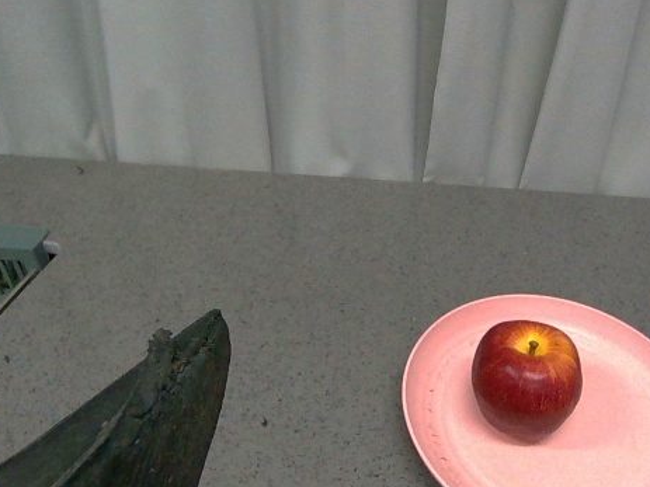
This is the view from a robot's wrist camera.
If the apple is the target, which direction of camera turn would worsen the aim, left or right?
left
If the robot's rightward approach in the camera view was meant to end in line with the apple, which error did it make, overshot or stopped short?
stopped short
